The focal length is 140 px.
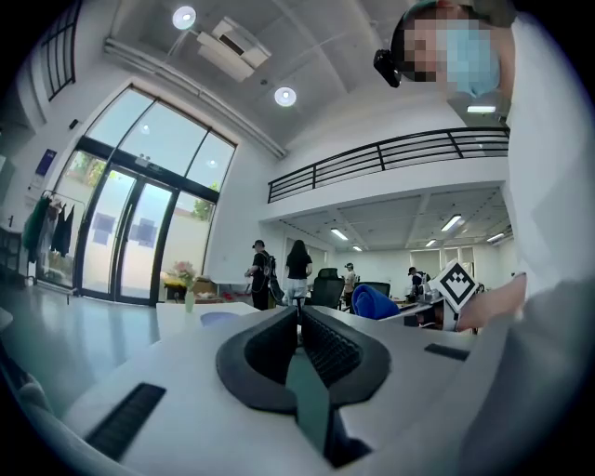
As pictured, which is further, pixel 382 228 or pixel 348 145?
pixel 382 228

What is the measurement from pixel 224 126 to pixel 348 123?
10.813 ft

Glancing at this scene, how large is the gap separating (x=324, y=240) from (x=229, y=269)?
407.9 centimetres

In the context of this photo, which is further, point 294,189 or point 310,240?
point 310,240

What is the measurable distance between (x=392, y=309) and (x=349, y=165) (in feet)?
10.449

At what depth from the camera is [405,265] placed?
4.898 meters

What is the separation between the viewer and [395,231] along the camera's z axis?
13.705ft

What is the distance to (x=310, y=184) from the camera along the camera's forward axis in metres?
3.214

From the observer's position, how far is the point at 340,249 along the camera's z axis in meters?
6.262

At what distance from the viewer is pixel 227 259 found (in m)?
2.962

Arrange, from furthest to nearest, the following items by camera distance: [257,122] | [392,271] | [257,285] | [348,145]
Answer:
[392,271]
[257,122]
[348,145]
[257,285]

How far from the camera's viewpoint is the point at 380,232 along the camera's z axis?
442.6cm

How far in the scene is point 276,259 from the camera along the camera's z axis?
13.656ft

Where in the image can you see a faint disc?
[218, 316]

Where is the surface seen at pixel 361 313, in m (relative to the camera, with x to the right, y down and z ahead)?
(0.116, 0.141, 0.225)

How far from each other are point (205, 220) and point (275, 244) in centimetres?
202.9

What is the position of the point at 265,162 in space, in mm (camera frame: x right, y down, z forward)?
(-1035, -2403, 4128)

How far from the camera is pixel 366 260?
18.874ft
